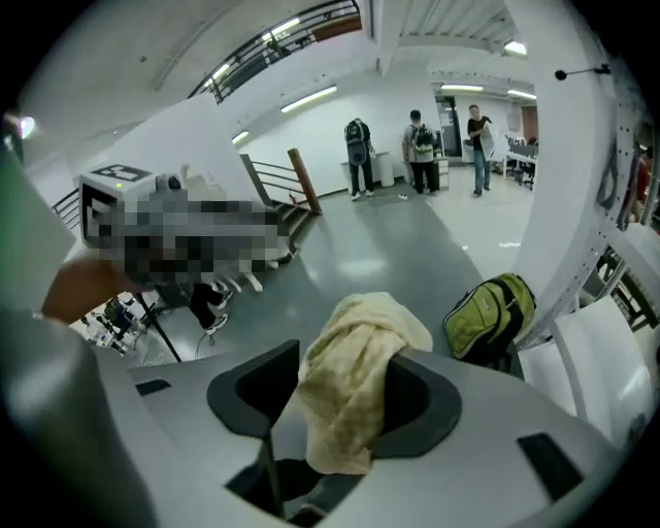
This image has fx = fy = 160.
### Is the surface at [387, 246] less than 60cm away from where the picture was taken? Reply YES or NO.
NO

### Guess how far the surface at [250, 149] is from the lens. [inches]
122.8in

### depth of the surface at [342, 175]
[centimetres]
336.8cm

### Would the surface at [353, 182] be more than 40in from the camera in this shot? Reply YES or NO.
YES

